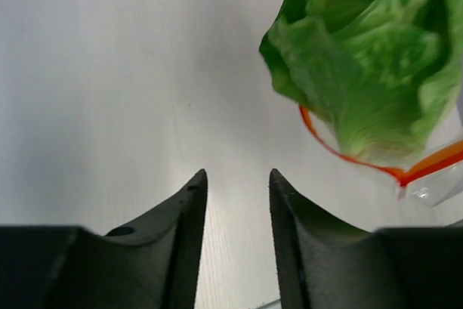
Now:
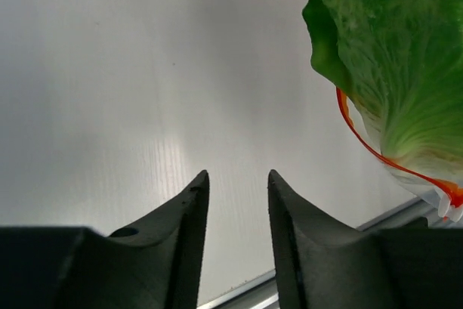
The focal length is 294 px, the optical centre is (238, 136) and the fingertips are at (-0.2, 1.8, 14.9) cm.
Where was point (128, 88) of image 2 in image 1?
[153, 125]
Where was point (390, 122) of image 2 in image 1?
[338, 125]
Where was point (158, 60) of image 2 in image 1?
[176, 103]
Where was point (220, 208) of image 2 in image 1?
[235, 229]
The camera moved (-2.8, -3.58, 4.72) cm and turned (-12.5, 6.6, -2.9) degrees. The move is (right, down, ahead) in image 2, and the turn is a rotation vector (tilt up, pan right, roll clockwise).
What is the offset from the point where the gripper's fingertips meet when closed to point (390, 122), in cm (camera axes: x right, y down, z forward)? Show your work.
Match in image 1: (338, 125)
Lens distortion: small
With the camera's turn undone = (338, 125) rotated by (12.5, -6.6, 2.9) degrees = (306, 65)
Disparity in x = 306 - 390 = -84 px
Pixels from centre = 306 - 238 = 68 px
Depth = (focal length × move right - pixels from centre × move ahead) / disparity = (294 × (-2.8) - 68 × 4.72) / (-84) = (-823.2 - 320.96) / (-84) = -1144.16 / (-84) = 13.6 cm
Right of the camera = (x - centre x) × depth / focal length = (390 - 238) × 13.6 / 294 = 7.0 cm
Down from the camera = (y - centre y) × depth / focal length = (122 - 136) × 13.6 / 294 = -0.6 cm
From the fingertips = (right, down, depth) - fingertips = (7.0, -0.6, 13.6) - (-0.2, 1.8, 14.9) = (7.2, -2.4, -1.3) cm
Is that point where the fingertips would close? no
